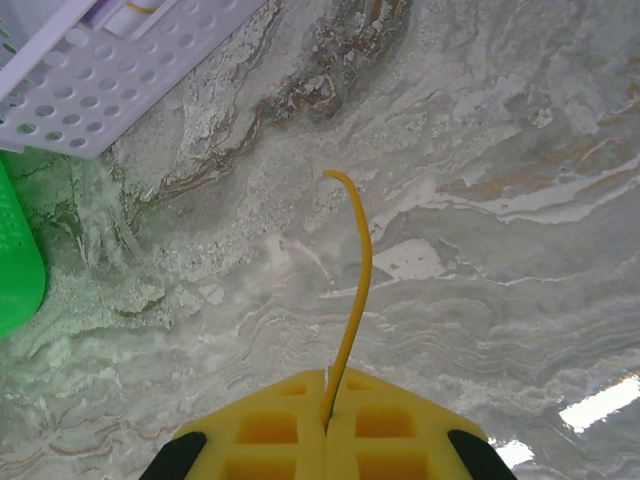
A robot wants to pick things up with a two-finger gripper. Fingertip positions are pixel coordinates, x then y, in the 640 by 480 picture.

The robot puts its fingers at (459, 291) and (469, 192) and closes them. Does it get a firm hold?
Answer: No

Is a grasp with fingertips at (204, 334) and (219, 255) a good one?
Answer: No

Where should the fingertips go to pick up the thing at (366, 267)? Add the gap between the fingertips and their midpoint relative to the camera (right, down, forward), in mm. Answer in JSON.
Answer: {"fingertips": [[333, 237], [341, 378]], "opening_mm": 48, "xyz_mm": [6, 23, 134]}

